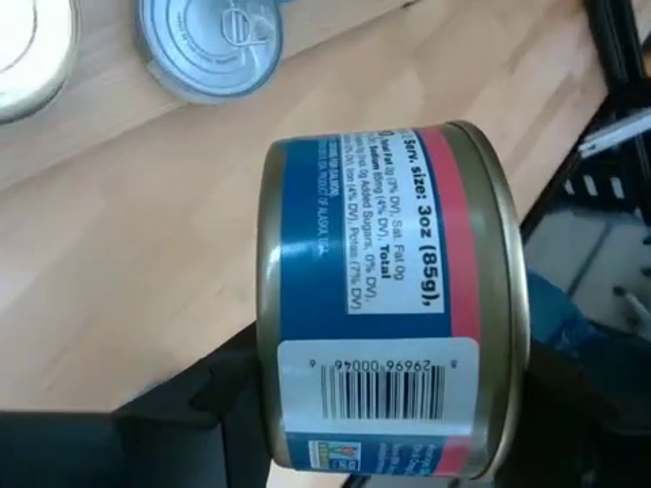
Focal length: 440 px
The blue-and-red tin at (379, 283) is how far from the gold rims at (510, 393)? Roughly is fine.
I get 28 mm.

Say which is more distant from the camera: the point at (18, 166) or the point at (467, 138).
It would be the point at (18, 166).

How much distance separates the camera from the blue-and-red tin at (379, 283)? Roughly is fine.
The blue-and-red tin at (379, 283) sits about 72 mm away.

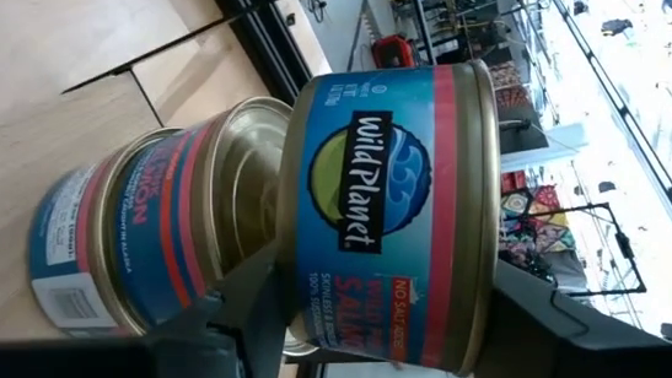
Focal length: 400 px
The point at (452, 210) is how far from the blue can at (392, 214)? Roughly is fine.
I get 12 mm.

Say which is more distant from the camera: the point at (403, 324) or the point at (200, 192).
It would be the point at (200, 192).

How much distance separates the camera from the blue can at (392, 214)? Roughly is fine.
The blue can at (392, 214) sits about 80 mm away.

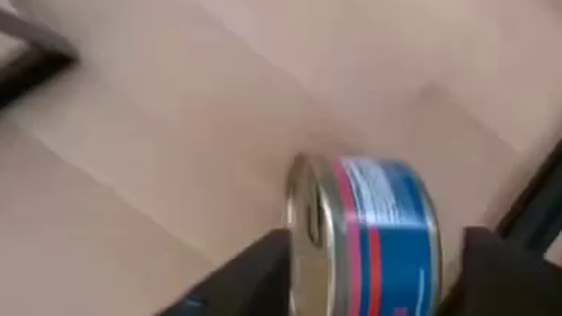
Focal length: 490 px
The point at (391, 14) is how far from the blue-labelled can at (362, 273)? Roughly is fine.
I get 149 mm.

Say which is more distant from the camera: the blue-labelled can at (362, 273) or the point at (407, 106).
It would be the point at (407, 106).

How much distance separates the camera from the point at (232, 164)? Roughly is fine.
The point at (232, 164) sits about 250 mm away.

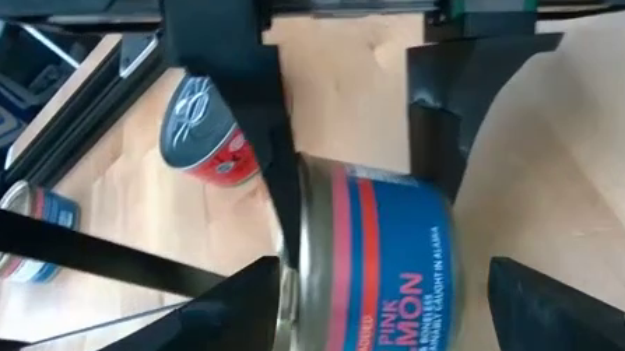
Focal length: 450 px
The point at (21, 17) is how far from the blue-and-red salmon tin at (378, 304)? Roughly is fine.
I get 97 mm.

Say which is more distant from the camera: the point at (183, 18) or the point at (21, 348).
It would be the point at (21, 348).

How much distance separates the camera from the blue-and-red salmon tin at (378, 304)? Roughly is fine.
The blue-and-red salmon tin at (378, 304) sits about 108 mm away.

